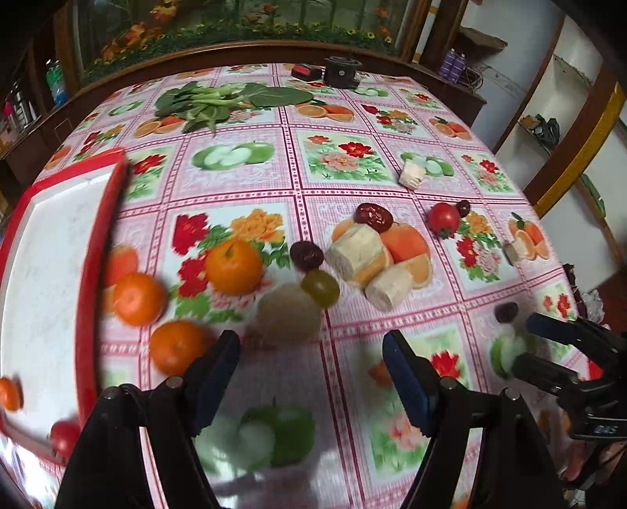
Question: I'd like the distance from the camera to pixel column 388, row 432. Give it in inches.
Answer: Close to 4.8 inches.

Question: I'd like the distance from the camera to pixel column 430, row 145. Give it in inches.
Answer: Close to 11.6 inches.

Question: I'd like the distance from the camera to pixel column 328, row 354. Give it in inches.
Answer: Close to 5.7 inches.

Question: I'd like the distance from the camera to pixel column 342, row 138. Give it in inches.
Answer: Close to 10.3 inches.

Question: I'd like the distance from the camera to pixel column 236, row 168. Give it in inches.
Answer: Close to 8.2 inches.

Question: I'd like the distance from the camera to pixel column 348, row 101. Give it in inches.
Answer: Close to 13.1 inches.

